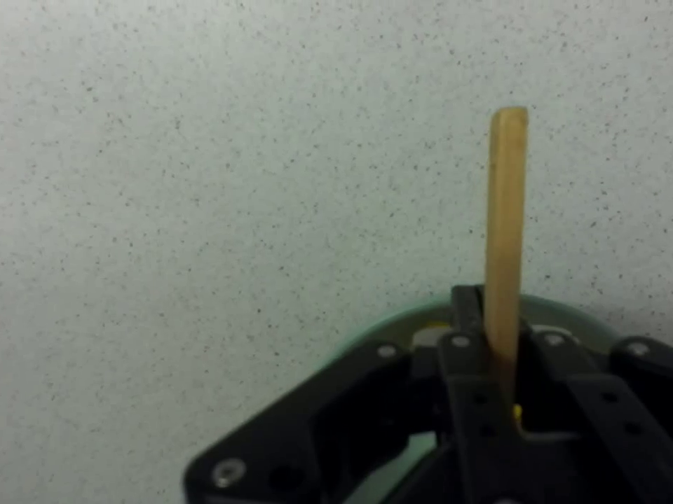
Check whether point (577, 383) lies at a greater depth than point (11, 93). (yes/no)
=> no
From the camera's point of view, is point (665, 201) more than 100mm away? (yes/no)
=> yes
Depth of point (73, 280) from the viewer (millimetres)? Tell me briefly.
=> Around 312mm.
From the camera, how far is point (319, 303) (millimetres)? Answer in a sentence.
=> It's roughly 291mm from the lens.
